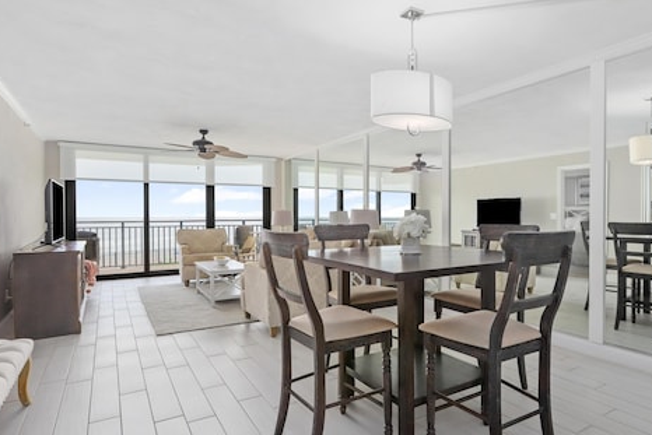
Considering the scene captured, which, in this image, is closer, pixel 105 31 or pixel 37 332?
pixel 105 31

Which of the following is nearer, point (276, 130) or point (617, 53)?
point (617, 53)

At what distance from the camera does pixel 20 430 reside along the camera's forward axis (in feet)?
7.37

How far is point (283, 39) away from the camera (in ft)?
10.0

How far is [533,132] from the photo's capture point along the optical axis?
18.6 feet

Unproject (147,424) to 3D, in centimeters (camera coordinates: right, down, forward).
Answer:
(-93, 110, 225)

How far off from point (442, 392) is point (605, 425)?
928mm

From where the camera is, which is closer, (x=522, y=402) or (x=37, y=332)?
(x=522, y=402)

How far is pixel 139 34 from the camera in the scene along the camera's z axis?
303 cm

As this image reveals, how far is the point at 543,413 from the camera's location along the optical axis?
66.9 inches

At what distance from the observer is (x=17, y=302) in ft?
12.9

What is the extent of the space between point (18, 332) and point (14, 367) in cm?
232

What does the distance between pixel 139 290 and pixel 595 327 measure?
5717mm

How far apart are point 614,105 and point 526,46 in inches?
83.6

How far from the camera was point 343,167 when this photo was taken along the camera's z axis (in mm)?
9103

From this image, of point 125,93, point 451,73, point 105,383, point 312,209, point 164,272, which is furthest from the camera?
point 312,209

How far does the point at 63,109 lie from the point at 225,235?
3.05 metres

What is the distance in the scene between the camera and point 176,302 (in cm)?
523

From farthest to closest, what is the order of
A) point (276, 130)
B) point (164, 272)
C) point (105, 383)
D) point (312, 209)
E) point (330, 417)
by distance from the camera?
point (312, 209) > point (164, 272) > point (276, 130) > point (105, 383) > point (330, 417)

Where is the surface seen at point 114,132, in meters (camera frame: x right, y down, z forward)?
(-3.18, -1.29, 6.49)

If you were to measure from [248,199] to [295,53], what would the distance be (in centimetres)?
585

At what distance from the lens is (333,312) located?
85.4 inches

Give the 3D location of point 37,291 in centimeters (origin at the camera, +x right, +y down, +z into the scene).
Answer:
(-264, 68, 401)
